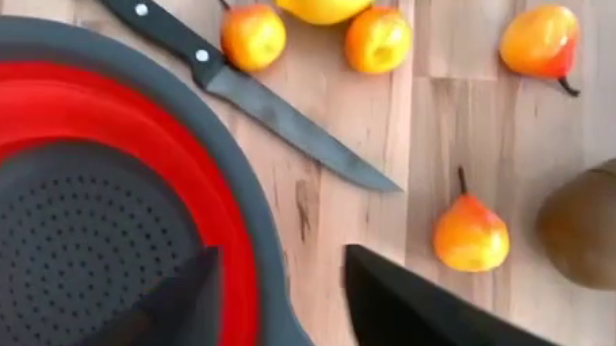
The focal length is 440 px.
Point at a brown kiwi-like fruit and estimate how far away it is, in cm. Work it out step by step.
Position in the image: (605, 219)
Edges: (604, 164), (604, 288)
Size in the image = 288 - 164 = 124 px
True size ≈ 5.4 cm
Depth = focal length * true size / size in the image = 440 * 5.4 / 124 = 19.2 cm
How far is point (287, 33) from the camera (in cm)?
23.0
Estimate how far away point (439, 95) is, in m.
0.226
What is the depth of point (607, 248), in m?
0.180
